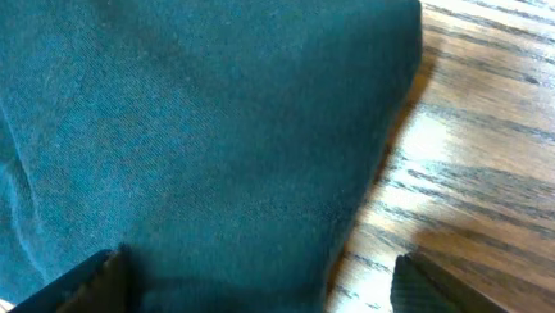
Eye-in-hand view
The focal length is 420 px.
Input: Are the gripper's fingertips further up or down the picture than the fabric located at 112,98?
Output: The gripper's fingertips are further down in the picture.
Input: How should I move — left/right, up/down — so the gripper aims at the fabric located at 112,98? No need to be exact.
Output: That's 4 cm to the left and 3 cm up.
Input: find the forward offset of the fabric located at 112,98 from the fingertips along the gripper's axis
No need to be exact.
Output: The fabric located at 112,98 is 3 cm ahead.
